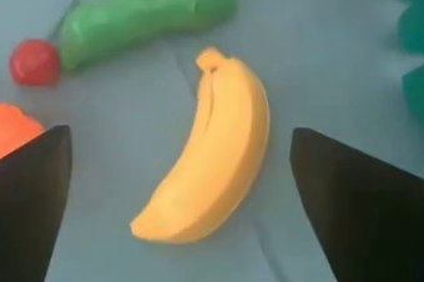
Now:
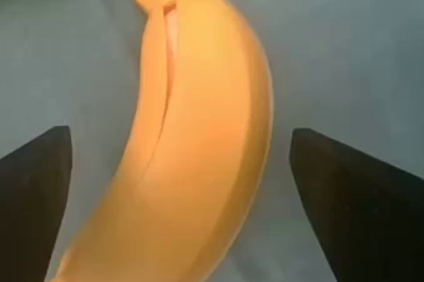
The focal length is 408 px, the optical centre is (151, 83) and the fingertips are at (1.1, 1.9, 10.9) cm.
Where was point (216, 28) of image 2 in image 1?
[239, 80]
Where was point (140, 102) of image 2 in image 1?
[196, 119]
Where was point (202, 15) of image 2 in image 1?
[232, 73]
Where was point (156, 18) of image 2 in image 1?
[206, 74]
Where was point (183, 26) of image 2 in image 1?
[221, 79]
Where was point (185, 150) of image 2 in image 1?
[219, 141]
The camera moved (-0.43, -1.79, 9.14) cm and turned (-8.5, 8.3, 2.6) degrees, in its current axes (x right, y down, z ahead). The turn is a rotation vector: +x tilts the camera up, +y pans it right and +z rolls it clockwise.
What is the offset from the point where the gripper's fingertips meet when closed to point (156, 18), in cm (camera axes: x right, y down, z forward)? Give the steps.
Match in image 1: (206, 74)
Lens distortion: small
Without the rotation = (206, 74) rotated by (8.5, -8.3, -2.6) degrees = (145, 12)
Shift in x = 145 - 156 = -11 px
Pixels from centre = 145 - 151 = -6 px
Depth = (focal length · move right - pixels from centre · move ahead) / shift = (408 · (-0.43) - (-6) · 9.14) / (-11) = (-175.44 - (-54.84)) / (-11) = -120.6 / (-11) = 11.0 cm
Right of the camera = (x - centre x) · depth / focal length = (156 - 151) · 11.0 / 408 = 0.1 cm
Down from the camera = (y - centre y) · depth / focal length = (18 - 83) · 11.0 / 408 = -1.8 cm
From the fingertips = (right, down, depth) - fingertips = (0.1, -1.8, 11.0) - (1.1, 1.9, 10.9) = (-1.0, -3.7, 0.1) cm
If I closed now, would that point be between the fingertips? no
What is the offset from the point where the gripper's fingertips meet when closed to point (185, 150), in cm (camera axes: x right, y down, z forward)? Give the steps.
Match in image 1: (219, 141)
Lens distortion: small
Without the rotation = (219, 141) rotated by (8.5, -8.3, -2.6) degrees = (160, 78)
Shift in y = 78 - 150 = -72 px
Pixels from centre = 78 - 83 = -5 px
Depth = (focal length · move down - pixels from centre · move ahead) / shift = (408 · (-1.79) - (-5) · 9.14) / (-72) = (-730.32 - (-45.7)) / (-72) = -684.62 / (-72) = 9.5 cm
Right of the camera = (x - centre x) · depth / focal length = (185 - 151) · 9.5 / 408 = 0.8 cm
Down from the camera = (y - centre y) · depth / focal length = (150 - 83) · 9.5 / 408 = 1.6 cm
From the fingertips = (right, down, depth) - fingertips = (0.8, 1.6, 9.5) - (1.1, 1.9, 10.9) = (-0.3, -0.3, -1.4) cm
If I closed now, would that point be between the fingertips? yes
